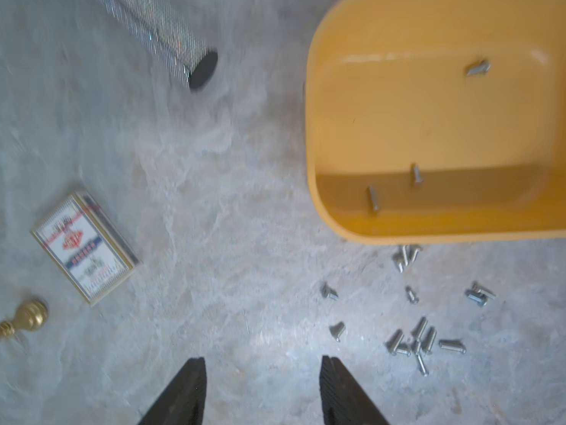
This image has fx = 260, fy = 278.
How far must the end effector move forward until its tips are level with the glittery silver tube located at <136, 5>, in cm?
Approximately 18.2 cm
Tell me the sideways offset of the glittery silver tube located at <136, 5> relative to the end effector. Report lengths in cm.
Left 10.0 cm
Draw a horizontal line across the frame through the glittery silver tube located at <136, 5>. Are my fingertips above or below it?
Below
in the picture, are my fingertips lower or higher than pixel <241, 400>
Higher
